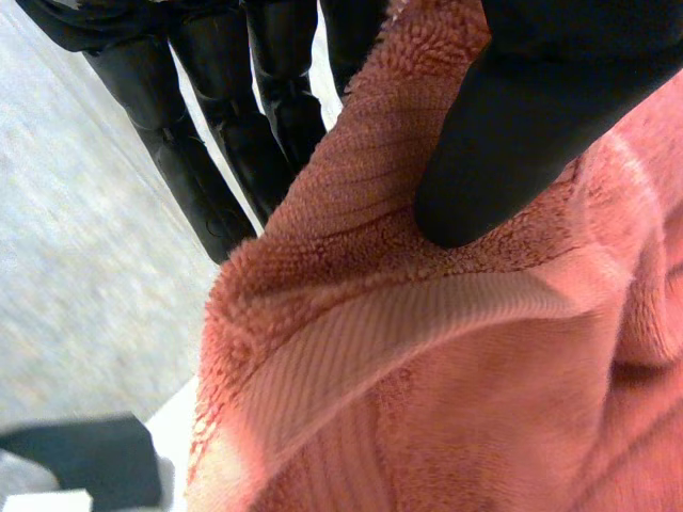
Seen from the camera, the point at (161, 373) lies at a depth of 64.4 centimeters.
Measured from the camera, the point at (16, 145) is 55.6 centimeters away.
The vector from the point at (66, 114) to the point at (164, 309) has a length of 31.0 centimeters.
In this photo, of the point at (98, 437) and the point at (17, 413), the one closer to the camera is the point at (98, 437).
The z-distance from the camera to the point at (164, 309) is 64.6 centimeters.
The distance from the camera to the point at (66, 114) comes out to 58.3 centimeters.
distance from the point at (17, 413) to the point at (16, 145) is roughly 35.9 centimeters
The vector from the point at (161, 373) to the point at (126, 220) has a length of 24.0 centimeters.
